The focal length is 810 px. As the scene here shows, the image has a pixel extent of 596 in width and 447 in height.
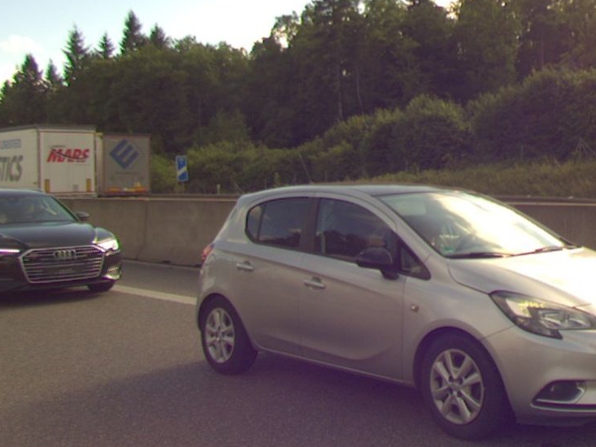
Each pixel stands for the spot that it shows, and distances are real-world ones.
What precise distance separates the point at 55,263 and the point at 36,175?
94.3 ft

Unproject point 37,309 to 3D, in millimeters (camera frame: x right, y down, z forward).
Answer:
(-3120, 1010, 11042)

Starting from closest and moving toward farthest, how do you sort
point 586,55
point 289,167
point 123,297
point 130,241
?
point 123,297 < point 130,241 < point 289,167 < point 586,55

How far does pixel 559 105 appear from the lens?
41479mm

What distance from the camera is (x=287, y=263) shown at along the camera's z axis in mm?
5796

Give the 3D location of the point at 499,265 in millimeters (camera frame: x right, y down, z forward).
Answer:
(1203, 249, 4735)

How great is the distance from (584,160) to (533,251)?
39295mm

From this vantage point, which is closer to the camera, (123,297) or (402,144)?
(123,297)

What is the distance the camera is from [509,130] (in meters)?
44.1

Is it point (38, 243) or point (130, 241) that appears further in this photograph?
point (130, 241)

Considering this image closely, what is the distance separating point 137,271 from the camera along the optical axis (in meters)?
15.4

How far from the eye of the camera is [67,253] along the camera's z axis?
11.3m

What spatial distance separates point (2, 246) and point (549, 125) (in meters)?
35.9

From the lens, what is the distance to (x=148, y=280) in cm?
1388

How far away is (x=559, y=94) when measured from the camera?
137 ft

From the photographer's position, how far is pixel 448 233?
644cm

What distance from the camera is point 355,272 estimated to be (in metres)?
5.25

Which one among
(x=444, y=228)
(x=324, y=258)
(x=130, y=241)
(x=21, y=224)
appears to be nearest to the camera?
(x=324, y=258)

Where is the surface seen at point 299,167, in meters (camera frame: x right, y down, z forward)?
(0.35, -4.15, 63.00)

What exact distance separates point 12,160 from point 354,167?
2481cm

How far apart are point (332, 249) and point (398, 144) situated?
1850 inches

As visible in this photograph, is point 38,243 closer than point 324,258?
No

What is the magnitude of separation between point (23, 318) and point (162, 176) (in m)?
33.9
